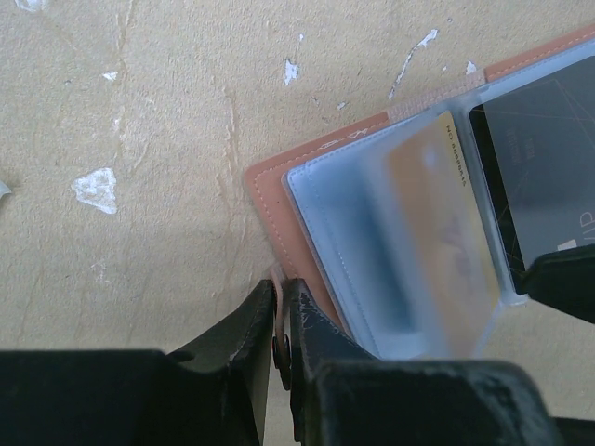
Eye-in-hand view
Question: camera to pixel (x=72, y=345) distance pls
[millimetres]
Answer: Close to 150 mm.

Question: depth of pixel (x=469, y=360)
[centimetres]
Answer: Roughly 3.3 cm from the viewpoint.

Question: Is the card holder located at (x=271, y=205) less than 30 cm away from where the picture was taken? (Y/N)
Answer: Y

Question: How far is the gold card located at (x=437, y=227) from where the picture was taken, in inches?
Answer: Roughly 5.8 in from the viewpoint.

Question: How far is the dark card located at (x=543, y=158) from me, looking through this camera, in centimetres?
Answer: Estimated at 14.3 cm.

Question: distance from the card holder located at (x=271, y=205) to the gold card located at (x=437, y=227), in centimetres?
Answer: About 6.8 cm apart.

